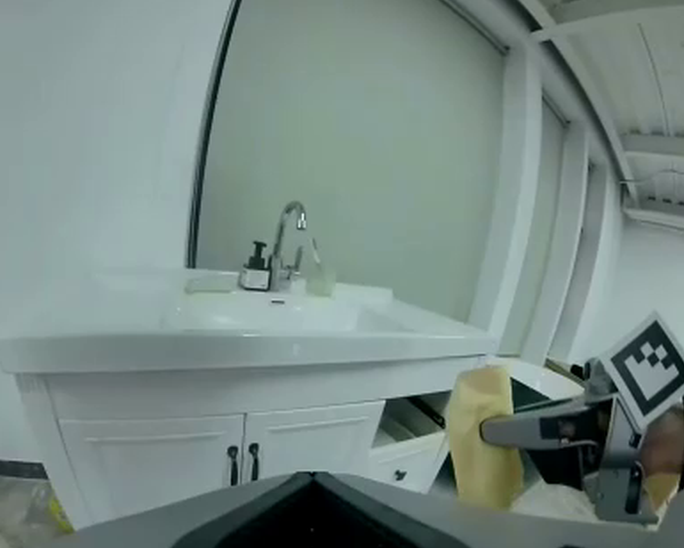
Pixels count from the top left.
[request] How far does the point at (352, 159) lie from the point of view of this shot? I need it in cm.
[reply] 112.4 centimeters
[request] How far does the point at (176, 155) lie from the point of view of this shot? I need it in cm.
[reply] 67.8 centimeters
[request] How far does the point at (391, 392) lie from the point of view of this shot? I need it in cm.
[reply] 52.2 centimeters
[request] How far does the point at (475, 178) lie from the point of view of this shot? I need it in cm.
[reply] 152.7 centimeters
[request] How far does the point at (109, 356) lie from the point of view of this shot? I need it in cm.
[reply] 23.4 centimeters
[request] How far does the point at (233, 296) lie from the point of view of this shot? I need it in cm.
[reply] 68.2 centimeters
